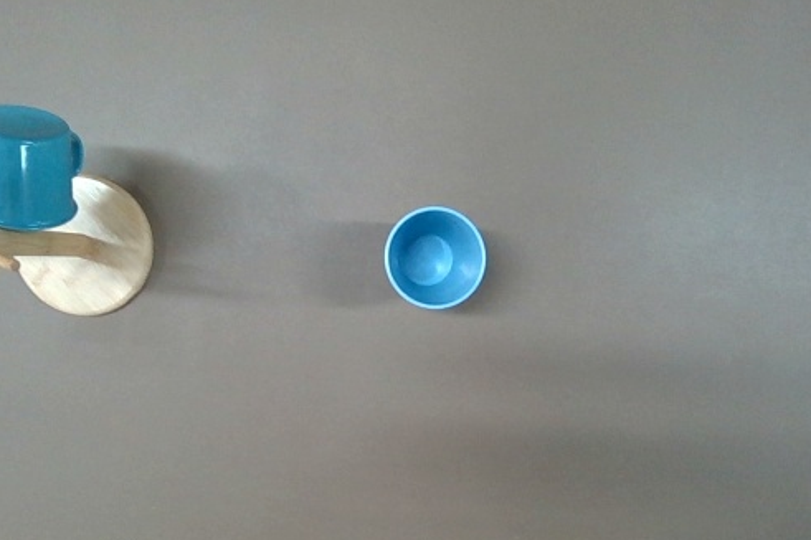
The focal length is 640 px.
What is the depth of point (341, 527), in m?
0.638
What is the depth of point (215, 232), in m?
0.604
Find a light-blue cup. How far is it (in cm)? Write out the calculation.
Pixel: (435, 248)
Opposite edges: (436, 207), (436, 307)
Size in the image = 307 - 207 = 100 px
True size: about 8.4 cm
Depth = focal length * true size / size in the image = 640 * 8.4 / 100 = 53.8 cm
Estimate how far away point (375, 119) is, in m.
0.587
